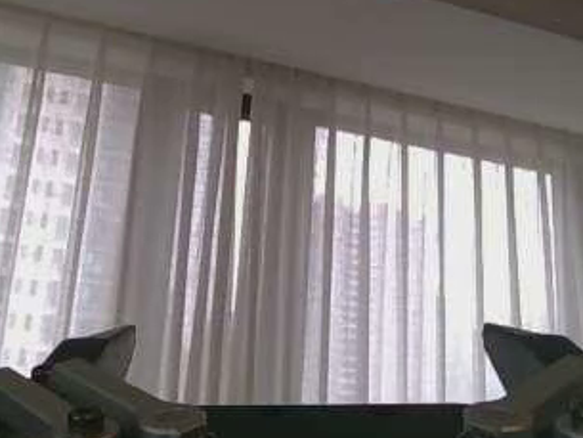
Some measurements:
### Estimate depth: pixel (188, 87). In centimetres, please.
It's about 271.2 cm away.

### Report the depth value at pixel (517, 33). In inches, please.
Roughly 89.6 in from the viewpoint.

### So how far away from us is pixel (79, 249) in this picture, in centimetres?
That's 243.8 cm.

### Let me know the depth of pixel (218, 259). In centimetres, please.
About 263.3 cm.

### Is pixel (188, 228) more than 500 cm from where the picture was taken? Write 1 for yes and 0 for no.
0

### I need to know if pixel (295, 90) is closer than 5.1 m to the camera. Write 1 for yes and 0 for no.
1

